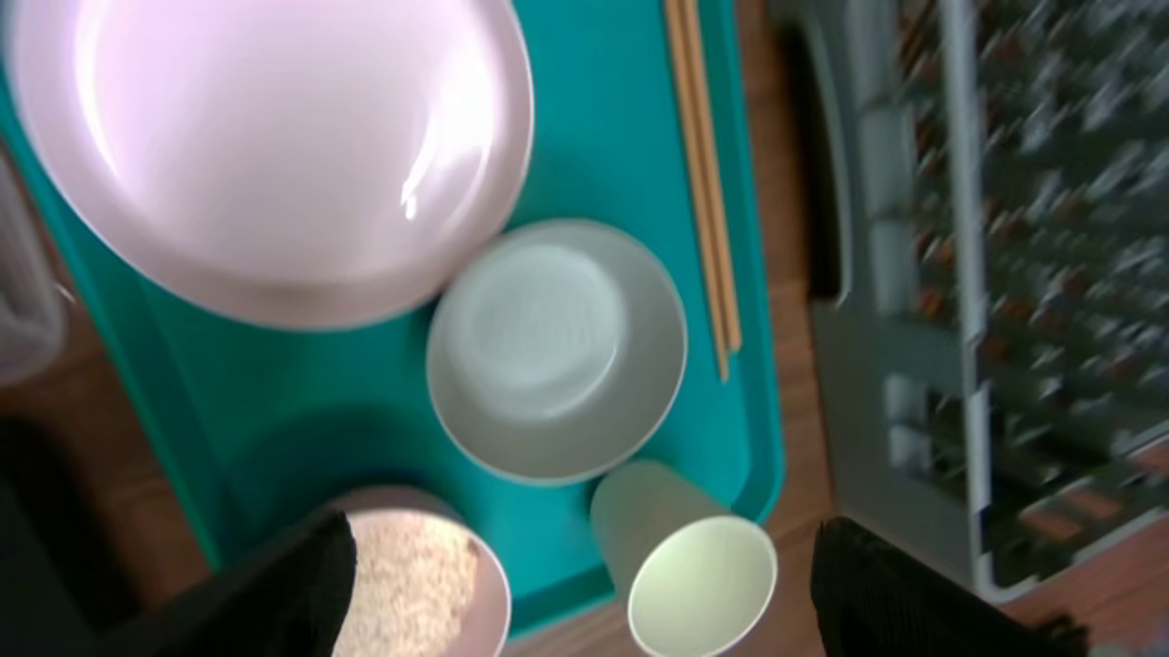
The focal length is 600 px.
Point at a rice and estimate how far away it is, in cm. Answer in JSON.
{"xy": [415, 548], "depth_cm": 29.9}
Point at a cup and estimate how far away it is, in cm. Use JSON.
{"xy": [691, 563], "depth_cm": 28.9}
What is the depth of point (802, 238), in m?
0.344
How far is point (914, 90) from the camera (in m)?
0.254
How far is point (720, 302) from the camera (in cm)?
33.2
